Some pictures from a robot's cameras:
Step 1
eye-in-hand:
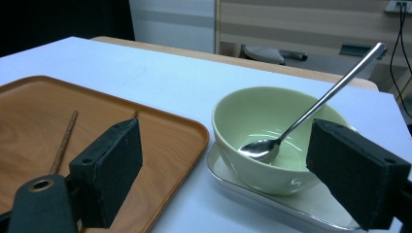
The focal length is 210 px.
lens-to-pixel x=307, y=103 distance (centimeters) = 22.3
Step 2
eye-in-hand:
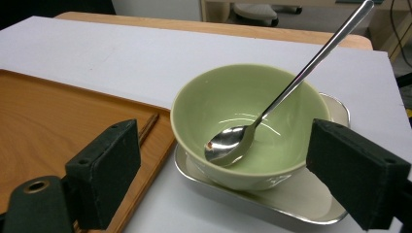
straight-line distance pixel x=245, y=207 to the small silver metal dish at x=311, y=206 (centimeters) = 5.3
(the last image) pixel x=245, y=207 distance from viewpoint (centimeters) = 17.7
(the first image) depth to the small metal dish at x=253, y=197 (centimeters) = 19.2
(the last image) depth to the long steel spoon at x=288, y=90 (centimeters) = 18.3
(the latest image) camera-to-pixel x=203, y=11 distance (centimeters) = 140.8
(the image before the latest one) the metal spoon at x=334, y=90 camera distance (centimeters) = 20.5
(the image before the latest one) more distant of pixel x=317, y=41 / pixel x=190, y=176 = pixel x=317, y=41
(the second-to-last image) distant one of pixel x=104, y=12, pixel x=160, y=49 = pixel x=104, y=12
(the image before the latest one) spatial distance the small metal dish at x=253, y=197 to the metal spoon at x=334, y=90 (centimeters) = 13.1
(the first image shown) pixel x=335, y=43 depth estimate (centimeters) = 119.9
